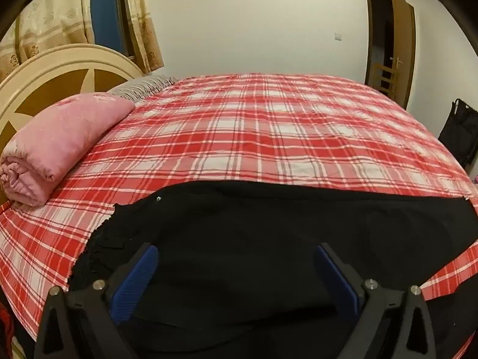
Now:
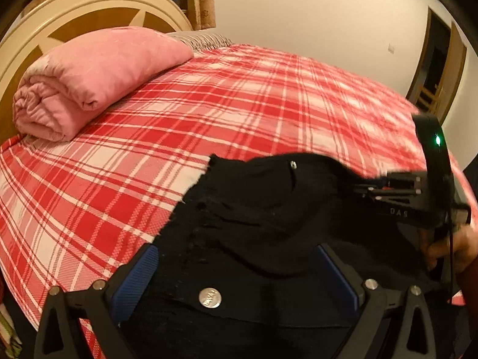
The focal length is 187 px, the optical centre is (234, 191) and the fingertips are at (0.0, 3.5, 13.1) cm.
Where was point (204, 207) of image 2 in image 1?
[96, 241]
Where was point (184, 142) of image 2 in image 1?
[106, 196]
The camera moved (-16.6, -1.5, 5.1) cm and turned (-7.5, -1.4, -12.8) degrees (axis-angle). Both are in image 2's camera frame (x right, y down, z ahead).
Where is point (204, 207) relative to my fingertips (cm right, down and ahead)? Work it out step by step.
Match in image 1: (96, 241)
Lens distortion: too large to triangulate
Estimated depth: about 15.5 cm
Right of the camera = (x - centre x) * depth / focal length = (204 - 234) * 15.5 / 187 = -2.5 cm
Down from the camera = (y - centre y) * depth / focal length = (207 - 191) * 15.5 / 187 = 1.3 cm
Offset = (right, down, depth) - fingertips = (-2.5, 1.3, 15.5) - (0.0, 3.5, 13.1) = (-2.5, -2.2, 2.4) cm
Would closing now pinch that exact spot? no
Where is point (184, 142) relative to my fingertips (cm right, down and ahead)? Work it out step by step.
Match in image 1: (106, 196)
Lens distortion: too large to triangulate
Estimated depth: about 26.1 cm
Right of the camera: about -7.3 cm
Down from the camera: about -7.3 cm
Offset = (right, down, depth) - fingertips = (-7.3, -7.3, 26.1) - (0.0, 3.5, 13.1) = (-7.3, -10.8, 13.0) cm
Would closing now pinch that exact spot? no
